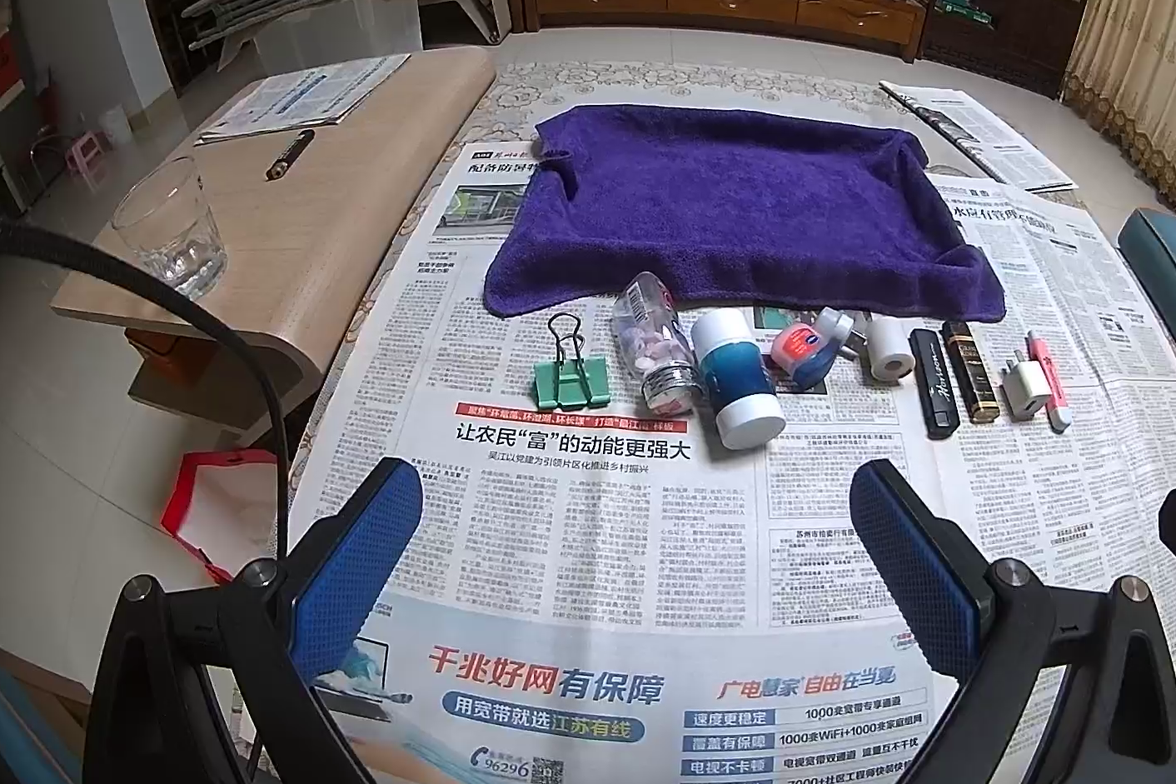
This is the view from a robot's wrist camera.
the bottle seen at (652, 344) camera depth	28.1 centimetres
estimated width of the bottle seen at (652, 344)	3.8 centimetres
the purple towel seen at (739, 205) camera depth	40.6 centimetres
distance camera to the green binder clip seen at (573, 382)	28.5 centimetres
